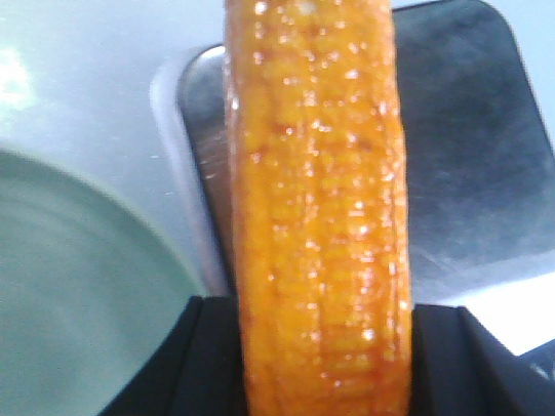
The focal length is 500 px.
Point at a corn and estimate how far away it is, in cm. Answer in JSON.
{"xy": [318, 154], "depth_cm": 8.6}
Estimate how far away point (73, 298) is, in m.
0.173
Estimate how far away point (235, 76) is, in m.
0.089
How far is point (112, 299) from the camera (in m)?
0.174
